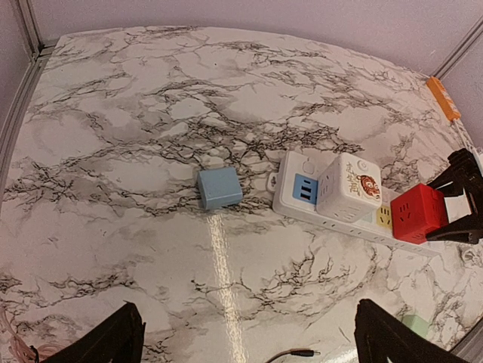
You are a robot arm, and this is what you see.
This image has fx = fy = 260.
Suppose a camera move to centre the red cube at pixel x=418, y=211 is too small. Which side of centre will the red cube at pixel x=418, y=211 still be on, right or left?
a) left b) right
b
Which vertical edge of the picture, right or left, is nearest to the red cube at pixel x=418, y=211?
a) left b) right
b
